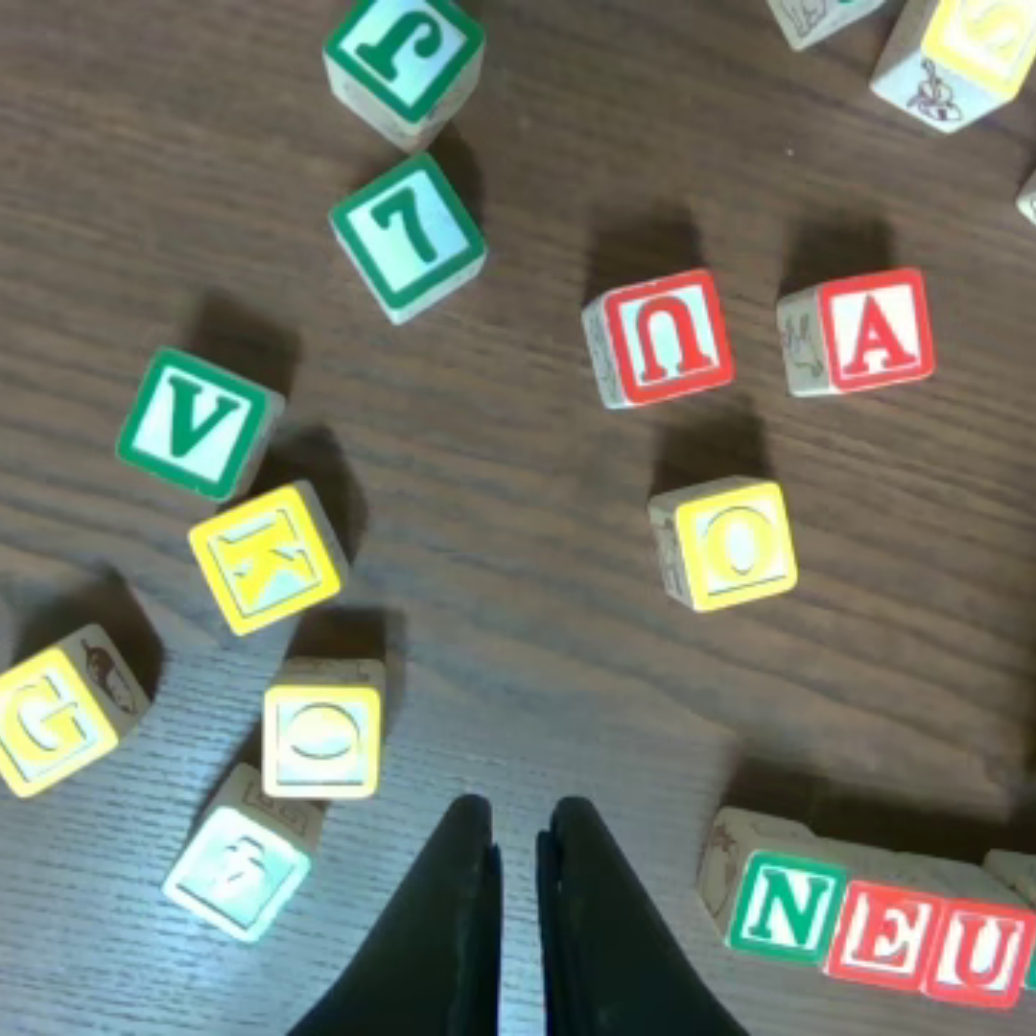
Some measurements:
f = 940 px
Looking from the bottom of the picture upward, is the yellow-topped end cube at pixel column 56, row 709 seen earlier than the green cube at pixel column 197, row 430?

Yes

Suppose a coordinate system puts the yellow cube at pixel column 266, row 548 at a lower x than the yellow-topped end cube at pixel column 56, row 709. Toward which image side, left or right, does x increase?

Left

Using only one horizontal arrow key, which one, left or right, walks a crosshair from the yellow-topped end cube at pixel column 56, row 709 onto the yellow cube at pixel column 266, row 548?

Right

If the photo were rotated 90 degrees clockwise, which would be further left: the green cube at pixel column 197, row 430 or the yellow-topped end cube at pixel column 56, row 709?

The yellow-topped end cube

